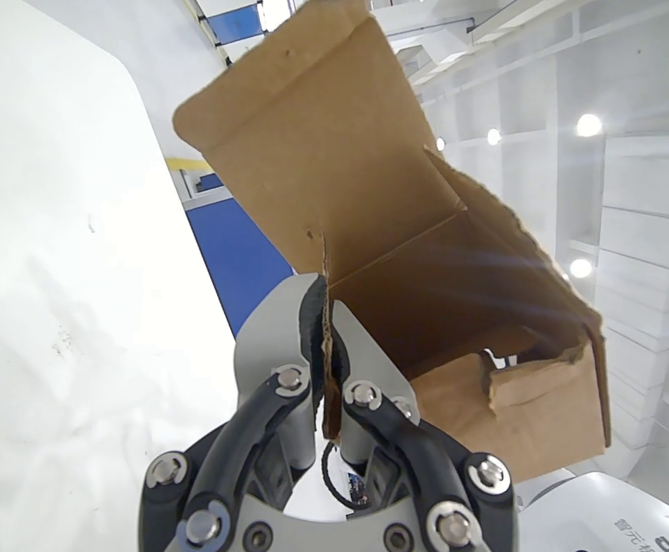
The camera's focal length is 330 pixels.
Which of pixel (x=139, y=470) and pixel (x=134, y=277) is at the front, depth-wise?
Pixel (x=139, y=470).

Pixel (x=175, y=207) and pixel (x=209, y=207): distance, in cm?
Approx. 56.0 cm.

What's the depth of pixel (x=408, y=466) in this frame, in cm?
Approx. 6.7 cm.

